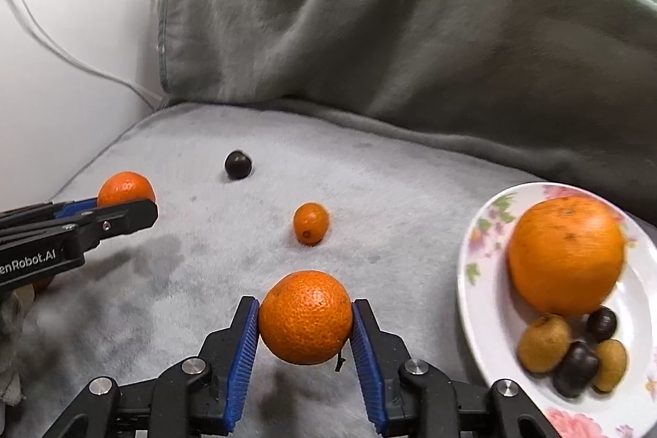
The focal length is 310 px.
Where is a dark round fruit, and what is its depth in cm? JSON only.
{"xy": [238, 165], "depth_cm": 26.1}
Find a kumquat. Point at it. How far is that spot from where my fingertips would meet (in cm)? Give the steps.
Where the fingertips would meet: pixel (303, 314), depth ~ 12.9 cm
Kumquat: pixel (310, 223), depth ~ 19.8 cm
Ahead = object depth - fingertip depth = 19.8 - 12.9 = 6.9 cm
Right of the fingertips ~ 0.5 cm
Down from the fingertips ~ -3.9 cm
Straight-line distance = sqrt(ahead**2 + right**2 + down**2) = sqrt(6.9**2 + 0.5**2 + (-3.9)**2) = 7.9 cm
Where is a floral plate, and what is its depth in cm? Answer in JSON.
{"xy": [477, 273], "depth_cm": 14.3}
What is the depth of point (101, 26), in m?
0.296
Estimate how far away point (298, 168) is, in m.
0.266
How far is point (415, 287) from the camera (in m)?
0.171
